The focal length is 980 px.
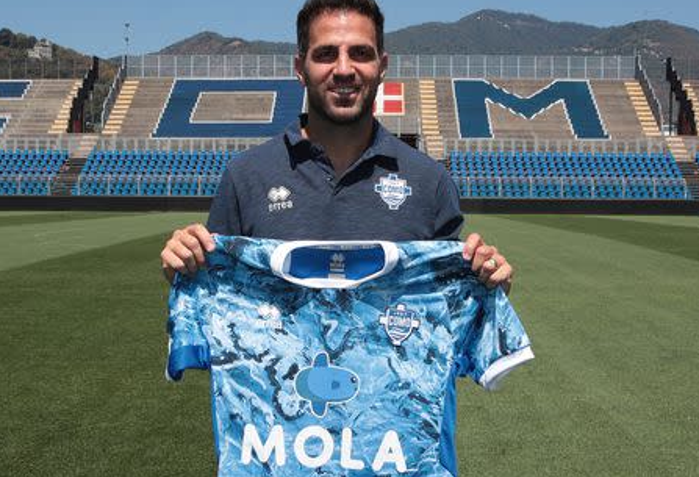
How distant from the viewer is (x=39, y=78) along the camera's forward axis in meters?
46.0

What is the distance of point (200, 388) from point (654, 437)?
2722 mm

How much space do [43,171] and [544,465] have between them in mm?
35657

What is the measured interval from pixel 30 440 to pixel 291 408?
297cm

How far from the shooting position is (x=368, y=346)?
2326 millimetres

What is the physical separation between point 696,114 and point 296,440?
43.3m

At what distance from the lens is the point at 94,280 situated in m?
11.1

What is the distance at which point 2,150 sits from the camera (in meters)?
39.2

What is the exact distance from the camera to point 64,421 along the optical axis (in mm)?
5163

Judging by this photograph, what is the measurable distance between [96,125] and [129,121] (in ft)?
9.84

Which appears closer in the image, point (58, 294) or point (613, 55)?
point (58, 294)

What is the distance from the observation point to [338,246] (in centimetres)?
228

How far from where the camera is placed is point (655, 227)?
2253cm

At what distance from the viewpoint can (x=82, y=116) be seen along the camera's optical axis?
4472cm

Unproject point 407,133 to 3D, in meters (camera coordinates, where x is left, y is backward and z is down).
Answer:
(-2.39, -40.73, -4.33)

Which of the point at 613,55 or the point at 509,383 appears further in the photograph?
the point at 613,55

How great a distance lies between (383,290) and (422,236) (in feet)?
0.59

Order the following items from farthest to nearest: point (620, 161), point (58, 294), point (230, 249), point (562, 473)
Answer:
point (620, 161) → point (58, 294) → point (562, 473) → point (230, 249)

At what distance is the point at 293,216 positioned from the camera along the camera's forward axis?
2.36 metres

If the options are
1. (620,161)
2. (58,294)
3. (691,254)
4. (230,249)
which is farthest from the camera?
(620,161)

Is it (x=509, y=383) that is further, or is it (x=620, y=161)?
(x=620, y=161)

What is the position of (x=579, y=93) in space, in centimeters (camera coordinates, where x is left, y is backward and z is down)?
(-1043, -4489, -659)

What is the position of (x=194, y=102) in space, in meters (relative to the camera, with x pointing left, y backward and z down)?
(6.97, -44.14, -6.10)
